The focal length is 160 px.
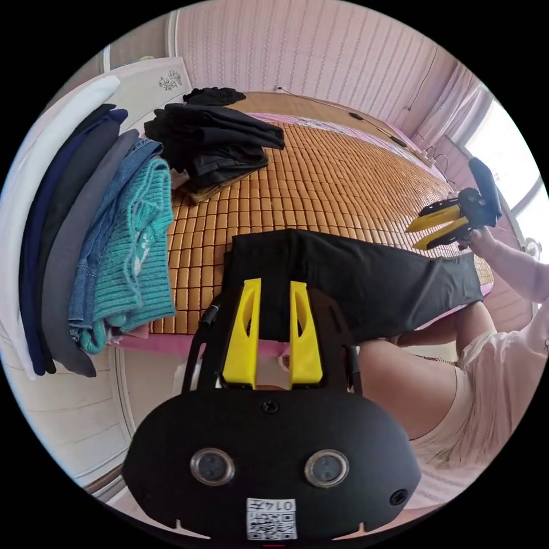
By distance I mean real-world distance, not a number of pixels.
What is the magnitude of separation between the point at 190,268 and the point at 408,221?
0.68 meters

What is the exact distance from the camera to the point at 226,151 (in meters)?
0.29

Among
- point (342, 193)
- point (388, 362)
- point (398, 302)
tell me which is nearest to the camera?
point (388, 362)

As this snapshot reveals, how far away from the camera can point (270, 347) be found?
29.1 cm

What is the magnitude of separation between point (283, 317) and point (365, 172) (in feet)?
2.10

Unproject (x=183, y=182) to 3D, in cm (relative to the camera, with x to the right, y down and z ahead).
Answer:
(-23.9, -25.0, 32.6)

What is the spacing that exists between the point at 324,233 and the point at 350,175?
0.33 metres

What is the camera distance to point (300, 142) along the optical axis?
510 mm

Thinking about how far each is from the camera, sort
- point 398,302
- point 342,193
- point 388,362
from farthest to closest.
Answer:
point 342,193
point 398,302
point 388,362

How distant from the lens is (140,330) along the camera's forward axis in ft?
0.76

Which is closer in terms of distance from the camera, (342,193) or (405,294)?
(405,294)

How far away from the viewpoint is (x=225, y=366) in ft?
0.21

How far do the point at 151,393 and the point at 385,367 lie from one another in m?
1.11

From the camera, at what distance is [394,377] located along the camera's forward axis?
0.708 ft

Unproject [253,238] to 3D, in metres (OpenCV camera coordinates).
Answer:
(-0.048, -0.084, 0.318)

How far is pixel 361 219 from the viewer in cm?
38.9

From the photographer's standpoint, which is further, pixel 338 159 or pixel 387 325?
pixel 338 159

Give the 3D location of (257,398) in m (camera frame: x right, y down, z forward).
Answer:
(-0.007, 0.042, 0.048)

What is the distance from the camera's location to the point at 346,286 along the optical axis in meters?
0.31

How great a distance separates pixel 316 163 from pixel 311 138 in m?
0.24

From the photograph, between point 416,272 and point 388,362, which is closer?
point 388,362

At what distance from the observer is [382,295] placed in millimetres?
313

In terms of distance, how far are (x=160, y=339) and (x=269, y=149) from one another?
2.120 feet
